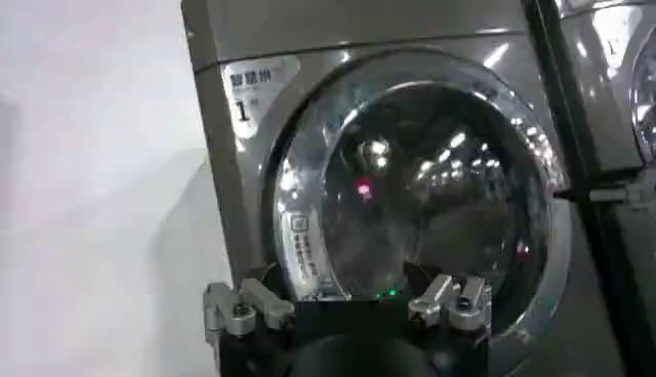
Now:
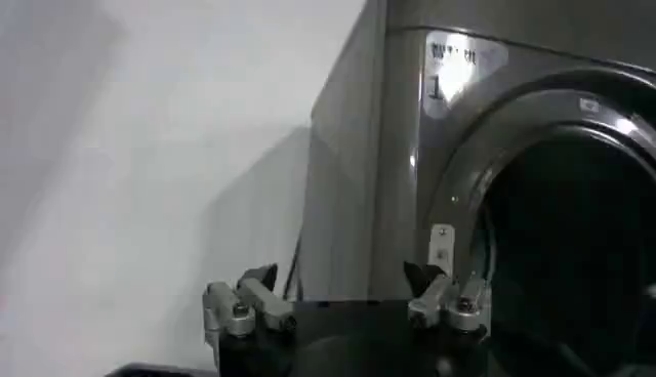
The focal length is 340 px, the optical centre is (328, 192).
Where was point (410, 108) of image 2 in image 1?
[226, 134]
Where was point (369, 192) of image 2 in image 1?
[219, 211]
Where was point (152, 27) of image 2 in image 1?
[42, 98]
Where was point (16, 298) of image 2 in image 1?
out of view
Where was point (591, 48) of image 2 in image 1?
[376, 29]
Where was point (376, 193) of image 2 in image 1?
[221, 212]
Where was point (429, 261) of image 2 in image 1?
[274, 253]
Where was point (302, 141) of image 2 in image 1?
hidden
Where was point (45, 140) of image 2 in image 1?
out of view
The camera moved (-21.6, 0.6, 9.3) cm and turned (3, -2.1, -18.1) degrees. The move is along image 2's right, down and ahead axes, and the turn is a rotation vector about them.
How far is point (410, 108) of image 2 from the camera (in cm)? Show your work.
Match in image 1: (226, 134)
Lens distortion: small
With the camera's turn undone = (226, 134) rotated by (-3, 2.1, 18.1) degrees = (260, 126)
Disparity in x = 260 - 410 = -150 px
Pixels from centre = 260 - 328 = -68 px
Depth = (focal length * move right - pixels from centre * move ahead) / disparity = (340 * (-21.6) - (-68) * 9.3) / (-150) = (-7344 - (-632.4)) / (-150) = -6711.6 / (-150) = 44.7 cm
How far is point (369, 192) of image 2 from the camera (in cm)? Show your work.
Match in image 1: (219, 211)
Lens distortion: small
With the camera's turn undone = (219, 211) rotated by (-3, 2.1, 18.1) degrees = (229, 196)
Disparity in x = 229 - 369 = -140 px
Pixels from centre = 229 - 328 = -99 px
Depth = (focal length * move right - pixels from centre * move ahead) / disparity = (340 * (-21.6) - (-99) * 9.3) / (-140) = (-7344 - (-920.7)) / (-140) = -6423.3 / (-140) = 45.9 cm
